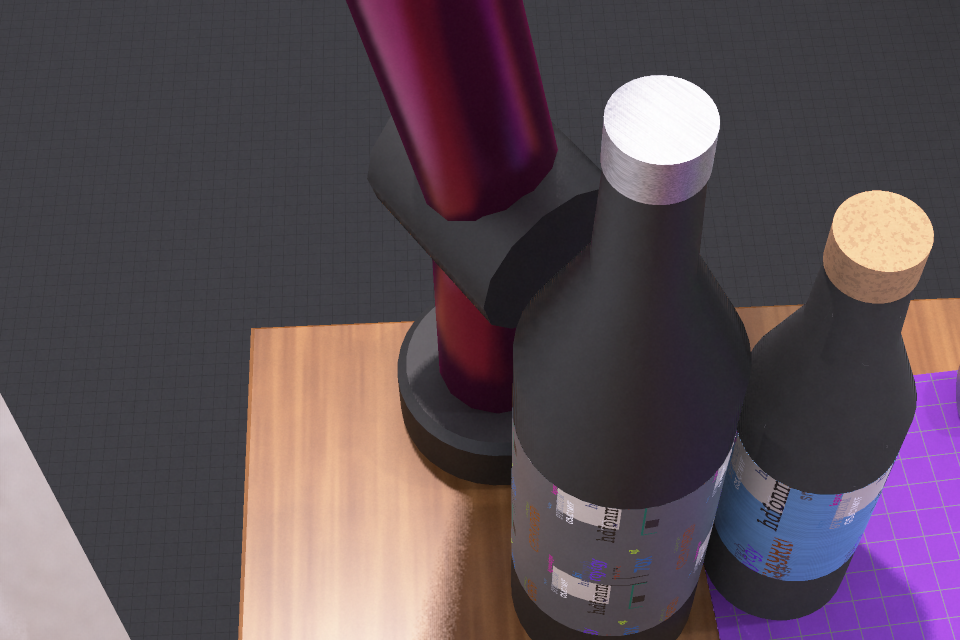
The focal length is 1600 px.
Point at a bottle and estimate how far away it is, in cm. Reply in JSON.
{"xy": [627, 389], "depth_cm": 47.5}
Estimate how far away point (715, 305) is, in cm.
47.7
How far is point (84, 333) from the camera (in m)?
1.859
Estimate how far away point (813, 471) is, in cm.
54.6
